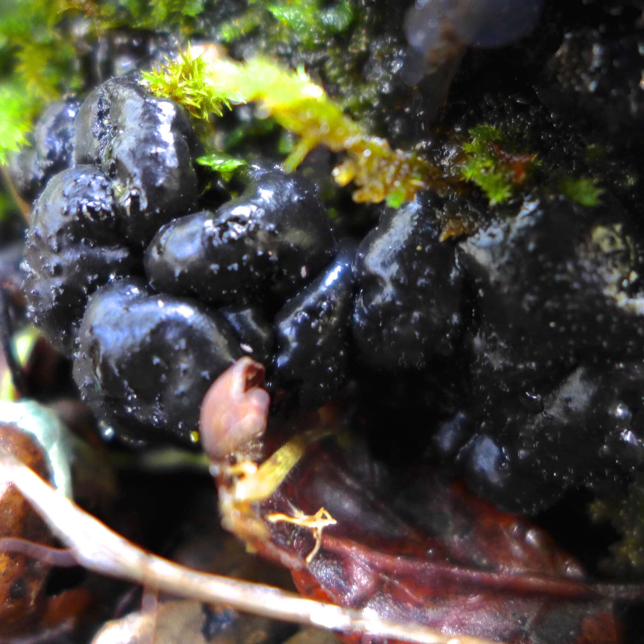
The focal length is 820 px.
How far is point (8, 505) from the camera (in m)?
0.047
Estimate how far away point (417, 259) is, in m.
0.043
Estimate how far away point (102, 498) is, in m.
0.055
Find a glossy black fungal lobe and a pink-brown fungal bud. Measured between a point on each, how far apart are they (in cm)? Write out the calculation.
Glossy black fungal lobe: at (245, 244), depth ≈ 4.3 cm
Pink-brown fungal bud: at (234, 409), depth ≈ 4.0 cm
Offset in the image plane ≈ 0.8 cm
Depth offset = 4.3 − 4.0 = 0.3 cm
Distance = √(offset in the image plane² + depth offset²) = √(0.8² + 0.3²) = 0.9 cm
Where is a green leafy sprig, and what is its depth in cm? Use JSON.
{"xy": [297, 119], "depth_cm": 4.2}
